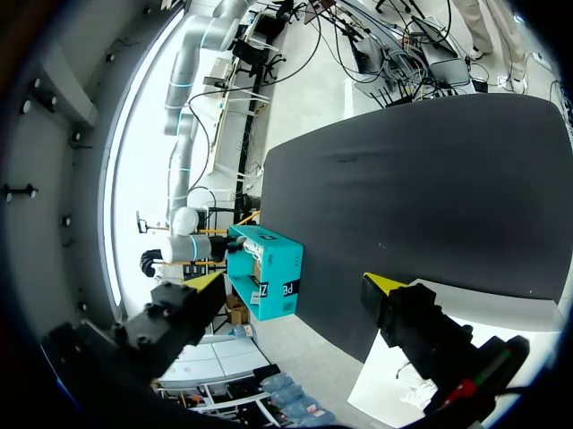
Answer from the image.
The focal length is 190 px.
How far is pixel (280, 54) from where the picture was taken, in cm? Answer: approx. 262.9 cm
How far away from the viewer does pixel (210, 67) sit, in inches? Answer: approx. 108.4 in
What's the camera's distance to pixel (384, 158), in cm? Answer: approx. 40.7 cm
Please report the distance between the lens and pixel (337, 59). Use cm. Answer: approx. 154.6 cm
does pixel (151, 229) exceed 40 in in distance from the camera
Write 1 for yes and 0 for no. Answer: 1
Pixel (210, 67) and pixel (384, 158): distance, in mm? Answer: approx. 4081 mm
